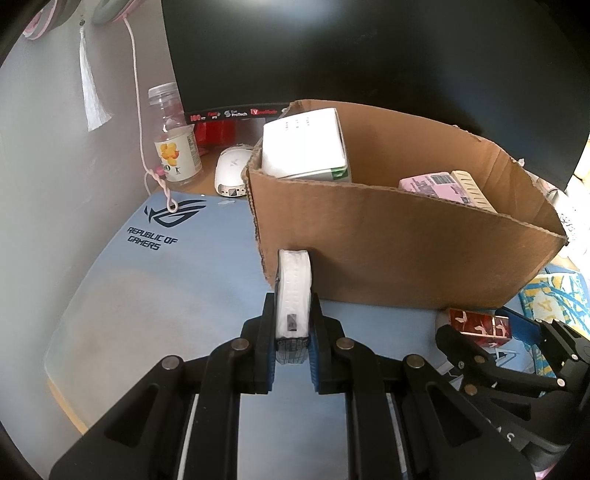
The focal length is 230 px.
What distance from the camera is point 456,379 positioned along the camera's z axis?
4.46 inches

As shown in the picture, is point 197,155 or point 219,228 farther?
point 197,155

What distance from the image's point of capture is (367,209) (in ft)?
0.313

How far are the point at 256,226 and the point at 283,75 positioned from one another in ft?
0.528

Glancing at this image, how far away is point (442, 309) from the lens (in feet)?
0.480

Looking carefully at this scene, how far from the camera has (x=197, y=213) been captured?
0.245 metres

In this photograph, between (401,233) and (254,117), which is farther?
(254,117)

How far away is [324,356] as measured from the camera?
0.075 metres

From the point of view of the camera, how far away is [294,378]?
0.130m

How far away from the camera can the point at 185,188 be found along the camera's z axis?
0.929 feet

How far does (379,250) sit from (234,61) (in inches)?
8.54

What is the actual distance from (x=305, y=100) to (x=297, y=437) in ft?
0.901

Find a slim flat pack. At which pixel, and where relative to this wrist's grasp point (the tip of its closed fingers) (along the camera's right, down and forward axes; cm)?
[293,292], offset (0.1, -1.2, -3.0)

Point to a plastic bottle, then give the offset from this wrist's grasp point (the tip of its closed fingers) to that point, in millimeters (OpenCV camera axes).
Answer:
[174,147], offset (-145, -151, 108)

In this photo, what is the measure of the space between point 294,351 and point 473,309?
15.7 centimetres

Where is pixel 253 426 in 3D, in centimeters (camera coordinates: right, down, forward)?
(-2.4, 11.5, 10.7)

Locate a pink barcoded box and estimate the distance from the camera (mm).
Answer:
[438, 184], 185 mm

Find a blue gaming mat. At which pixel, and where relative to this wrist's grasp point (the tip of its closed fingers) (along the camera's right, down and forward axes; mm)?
[154, 281], offset (-128, 2, 53)

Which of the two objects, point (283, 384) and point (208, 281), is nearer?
point (283, 384)

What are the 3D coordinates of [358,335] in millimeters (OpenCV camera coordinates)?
(48, 66, 149)

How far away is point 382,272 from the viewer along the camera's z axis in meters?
0.127

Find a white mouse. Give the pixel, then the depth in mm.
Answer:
(230,173), 258 mm
